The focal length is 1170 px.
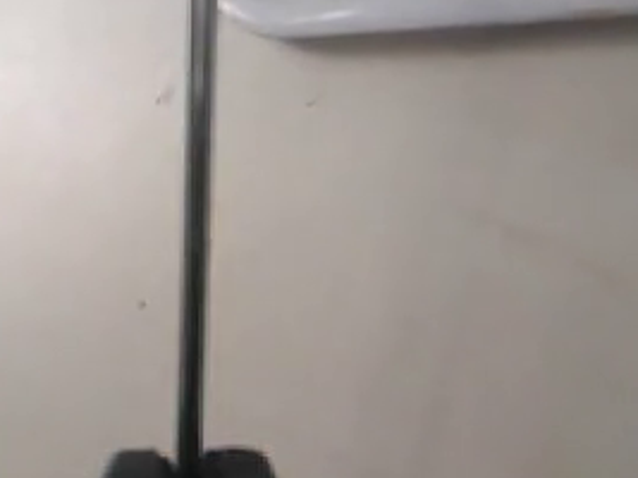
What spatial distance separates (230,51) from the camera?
0.27 metres

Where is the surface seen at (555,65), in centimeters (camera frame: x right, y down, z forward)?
(4.6, -3.4, 23.5)

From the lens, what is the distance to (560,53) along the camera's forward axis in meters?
0.23

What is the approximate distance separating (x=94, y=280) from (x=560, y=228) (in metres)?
0.11

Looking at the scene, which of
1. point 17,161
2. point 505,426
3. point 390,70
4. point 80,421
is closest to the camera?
point 505,426

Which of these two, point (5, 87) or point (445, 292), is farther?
point (5, 87)

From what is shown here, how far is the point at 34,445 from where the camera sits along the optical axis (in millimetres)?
281

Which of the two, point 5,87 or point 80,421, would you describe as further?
point 5,87

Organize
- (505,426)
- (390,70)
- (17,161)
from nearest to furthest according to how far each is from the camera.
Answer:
(505,426) < (390,70) < (17,161)

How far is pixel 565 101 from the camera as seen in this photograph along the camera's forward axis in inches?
9.18

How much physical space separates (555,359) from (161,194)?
0.324ft

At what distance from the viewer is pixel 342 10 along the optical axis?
0.819 ft

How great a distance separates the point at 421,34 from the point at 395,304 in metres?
0.06

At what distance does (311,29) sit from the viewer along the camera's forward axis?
252mm

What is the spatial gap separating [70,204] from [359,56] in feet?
0.27

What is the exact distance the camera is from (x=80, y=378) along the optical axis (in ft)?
0.91

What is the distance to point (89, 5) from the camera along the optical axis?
0.959 feet

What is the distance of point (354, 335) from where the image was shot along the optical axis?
0.25 meters

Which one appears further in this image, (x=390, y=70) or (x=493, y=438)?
(x=390, y=70)

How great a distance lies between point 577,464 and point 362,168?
73 mm

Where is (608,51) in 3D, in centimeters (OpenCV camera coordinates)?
(5.4, -3.6, 23.1)

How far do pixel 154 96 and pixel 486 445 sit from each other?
0.11m

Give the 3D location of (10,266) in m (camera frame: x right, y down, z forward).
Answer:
(-0.078, 0.007, 0.292)
